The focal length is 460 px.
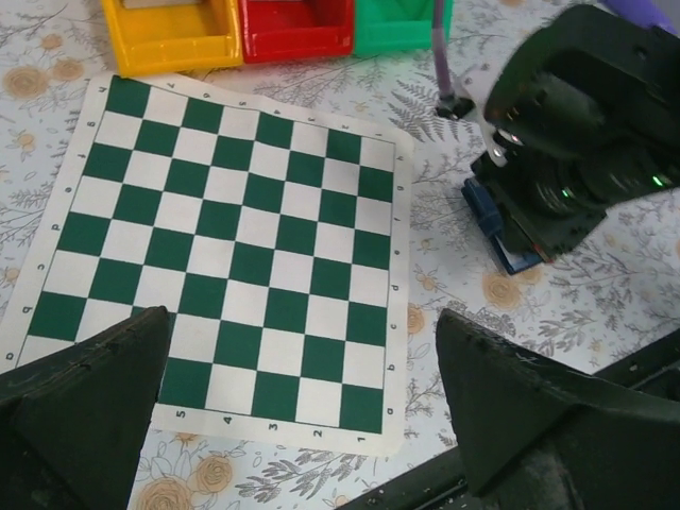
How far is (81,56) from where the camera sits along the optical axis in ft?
1.451

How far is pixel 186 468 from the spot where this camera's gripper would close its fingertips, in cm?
25.8

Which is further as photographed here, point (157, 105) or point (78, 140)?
point (157, 105)

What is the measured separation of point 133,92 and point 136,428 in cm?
41.3

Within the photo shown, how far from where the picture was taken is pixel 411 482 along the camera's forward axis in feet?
1.241

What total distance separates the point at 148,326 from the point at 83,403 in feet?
0.125

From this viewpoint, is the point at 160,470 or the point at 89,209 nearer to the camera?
the point at 160,470

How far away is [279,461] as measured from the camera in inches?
14.02

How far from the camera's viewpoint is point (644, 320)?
0.500 m

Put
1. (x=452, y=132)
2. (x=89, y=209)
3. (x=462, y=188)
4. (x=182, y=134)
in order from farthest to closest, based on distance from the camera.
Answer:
1. (x=452, y=132)
2. (x=462, y=188)
3. (x=182, y=134)
4. (x=89, y=209)

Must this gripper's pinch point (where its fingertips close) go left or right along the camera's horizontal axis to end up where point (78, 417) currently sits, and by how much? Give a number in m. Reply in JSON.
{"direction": "left", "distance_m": 0.038}

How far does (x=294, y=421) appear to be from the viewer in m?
0.370

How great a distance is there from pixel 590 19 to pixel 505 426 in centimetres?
22.2

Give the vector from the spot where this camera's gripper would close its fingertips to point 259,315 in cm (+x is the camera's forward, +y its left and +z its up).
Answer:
(24.5, 5.7, -3.2)

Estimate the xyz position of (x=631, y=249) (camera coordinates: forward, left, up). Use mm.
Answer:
(532, -325, 6)

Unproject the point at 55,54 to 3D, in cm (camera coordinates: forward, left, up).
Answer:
(43.6, 28.5, 20.1)

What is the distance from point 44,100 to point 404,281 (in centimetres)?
38.5

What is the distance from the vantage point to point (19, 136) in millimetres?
396

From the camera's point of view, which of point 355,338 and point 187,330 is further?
point 355,338

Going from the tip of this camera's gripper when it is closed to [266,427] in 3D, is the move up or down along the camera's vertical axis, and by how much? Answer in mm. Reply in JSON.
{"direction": "down", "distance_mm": 119}

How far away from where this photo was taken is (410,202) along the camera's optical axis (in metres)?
0.479

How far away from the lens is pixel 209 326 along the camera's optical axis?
14.93 inches

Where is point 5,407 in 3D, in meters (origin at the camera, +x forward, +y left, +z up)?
(0.065, 0.051, -0.023)

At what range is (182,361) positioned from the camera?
363 millimetres

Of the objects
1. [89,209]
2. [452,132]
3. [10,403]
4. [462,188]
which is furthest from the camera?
[452,132]

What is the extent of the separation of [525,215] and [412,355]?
15.6 centimetres

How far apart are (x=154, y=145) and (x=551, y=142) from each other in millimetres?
340
